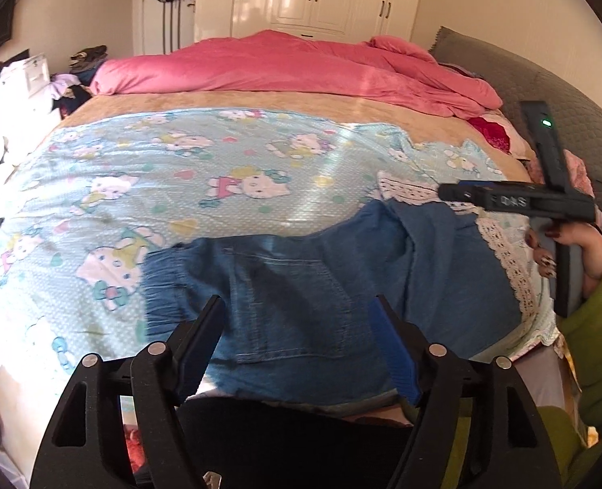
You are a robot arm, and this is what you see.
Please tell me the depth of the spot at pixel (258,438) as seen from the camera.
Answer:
0.150 metres.
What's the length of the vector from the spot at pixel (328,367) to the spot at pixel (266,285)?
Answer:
0.090 metres.
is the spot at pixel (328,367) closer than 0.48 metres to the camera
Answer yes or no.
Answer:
Yes.
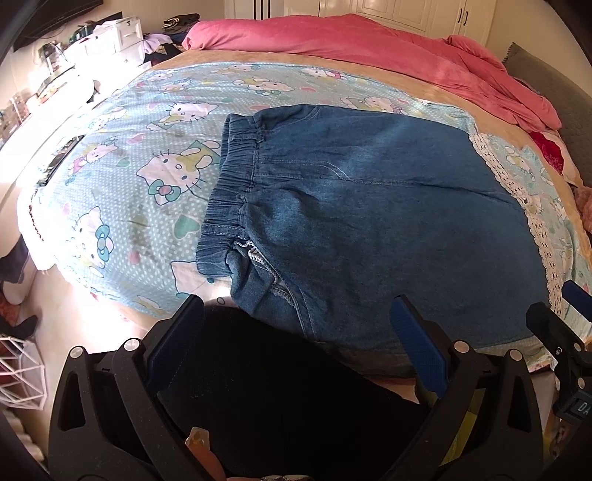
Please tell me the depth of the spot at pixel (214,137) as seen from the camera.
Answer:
0.277 metres.
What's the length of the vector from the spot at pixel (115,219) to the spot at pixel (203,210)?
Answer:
0.119 metres.
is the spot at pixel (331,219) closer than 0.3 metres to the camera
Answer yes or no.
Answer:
Yes.
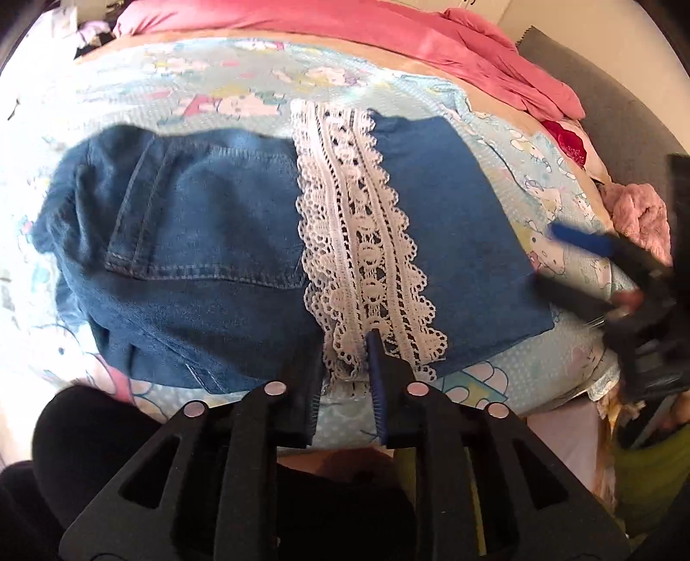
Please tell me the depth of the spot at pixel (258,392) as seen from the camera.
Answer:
0.073 metres.
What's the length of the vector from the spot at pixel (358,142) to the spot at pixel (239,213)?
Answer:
0.107 metres.
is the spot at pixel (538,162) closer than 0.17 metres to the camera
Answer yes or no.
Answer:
No.
